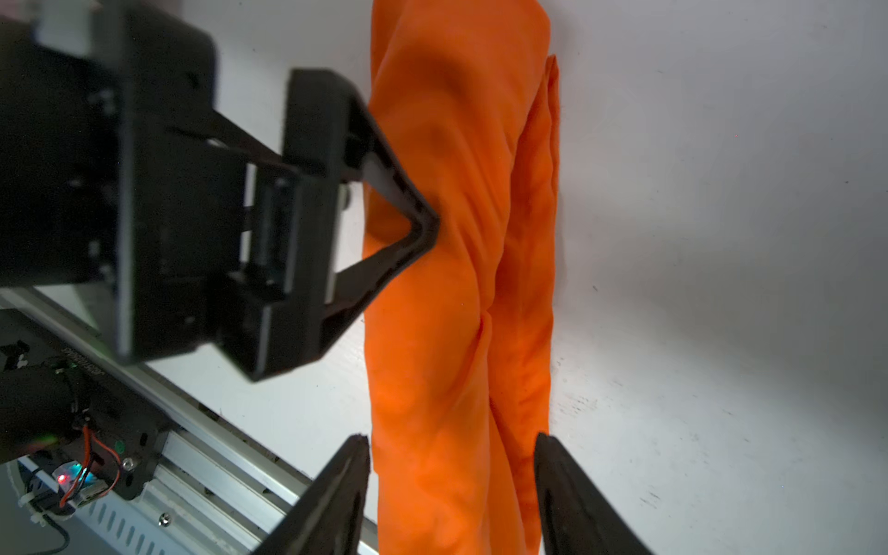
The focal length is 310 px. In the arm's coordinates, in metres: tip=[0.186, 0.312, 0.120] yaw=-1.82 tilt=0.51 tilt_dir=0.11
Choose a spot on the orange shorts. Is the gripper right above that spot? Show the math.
Orange shorts: at (447, 336)
Going straight down, the gripper lands at: (462, 404)
Offset right in the picture: about -0.006 m
Offset up in the picture: about 0.028 m
Picture right, in the arm's axes = (cos(yaw), sin(yaw)) = (cos(-1.82), sin(-1.82)) = (-0.247, -0.969)
Picture up, in the arm's axes = (-sin(yaw), cos(yaw)) = (0.969, -0.247)
Move = offset right * picture right + offset up * picture up = -0.006 * (-0.247, -0.969) + 0.028 * (0.969, -0.247) = (0.029, -0.001) m
Goal = tip + move = (0.186, 0.312) + (0.029, -0.001) = (0.215, 0.311) m
Length of the move = sqrt(0.029^2 + (-0.001)^2) = 0.029 m
Lined up (within 0.02 m)? 0.029 >= 0.02, so no
